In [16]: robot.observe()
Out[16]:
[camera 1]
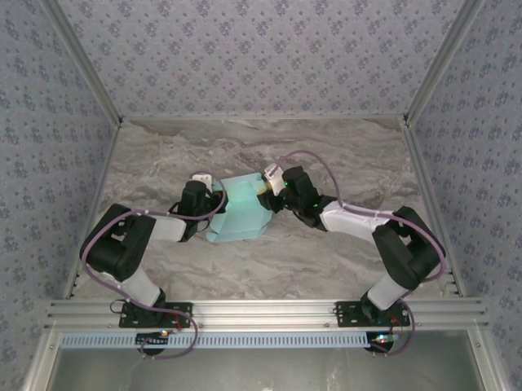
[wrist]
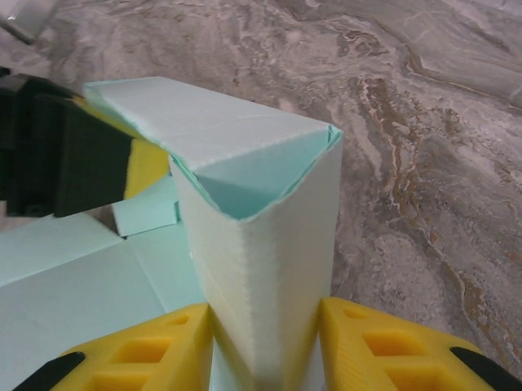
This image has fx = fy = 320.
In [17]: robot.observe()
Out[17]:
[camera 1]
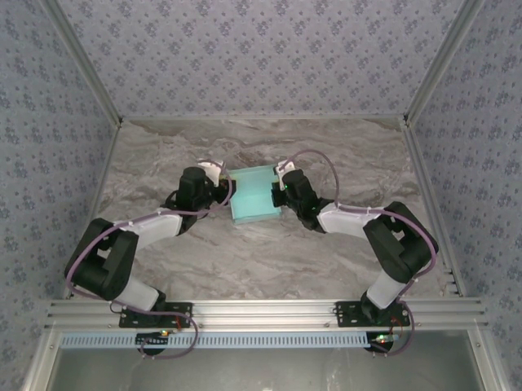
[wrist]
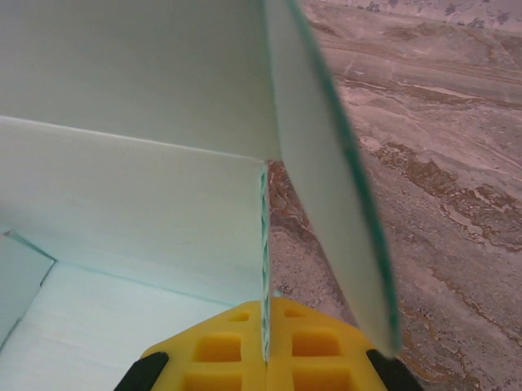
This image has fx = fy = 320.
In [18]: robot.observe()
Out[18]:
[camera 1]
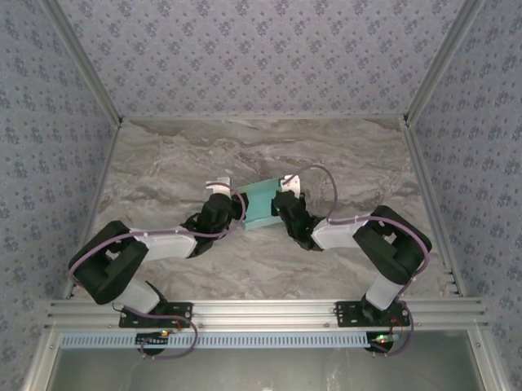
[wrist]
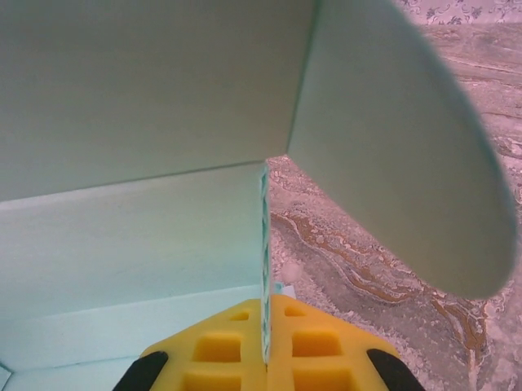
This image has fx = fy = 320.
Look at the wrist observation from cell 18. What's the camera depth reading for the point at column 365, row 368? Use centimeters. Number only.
5.7

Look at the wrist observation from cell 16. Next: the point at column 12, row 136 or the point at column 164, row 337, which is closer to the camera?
point at column 164, row 337

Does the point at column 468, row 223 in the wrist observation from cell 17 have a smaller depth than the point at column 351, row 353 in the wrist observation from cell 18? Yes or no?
No

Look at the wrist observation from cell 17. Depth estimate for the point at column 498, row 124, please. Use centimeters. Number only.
25.3

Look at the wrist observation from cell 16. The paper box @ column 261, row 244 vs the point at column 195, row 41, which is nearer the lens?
paper box @ column 261, row 244

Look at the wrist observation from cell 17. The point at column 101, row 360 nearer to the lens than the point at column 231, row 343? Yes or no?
No

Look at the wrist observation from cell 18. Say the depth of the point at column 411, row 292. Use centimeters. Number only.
17.5

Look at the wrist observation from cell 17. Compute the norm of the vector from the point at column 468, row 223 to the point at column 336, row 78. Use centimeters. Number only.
16.9

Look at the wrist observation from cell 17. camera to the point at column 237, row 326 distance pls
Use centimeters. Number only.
7.4

